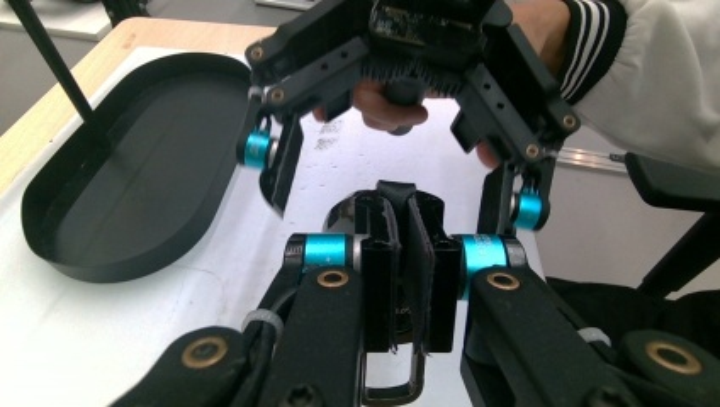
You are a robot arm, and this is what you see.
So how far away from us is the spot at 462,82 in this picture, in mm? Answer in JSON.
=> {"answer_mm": 170}
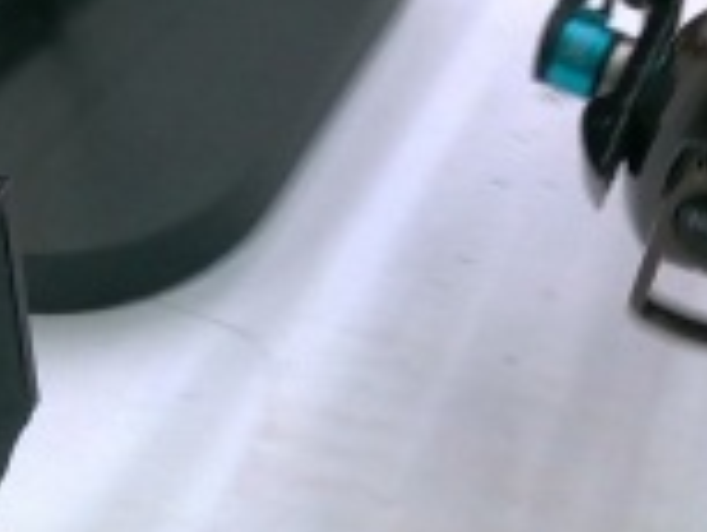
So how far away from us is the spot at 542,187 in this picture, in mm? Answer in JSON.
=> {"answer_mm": 383}
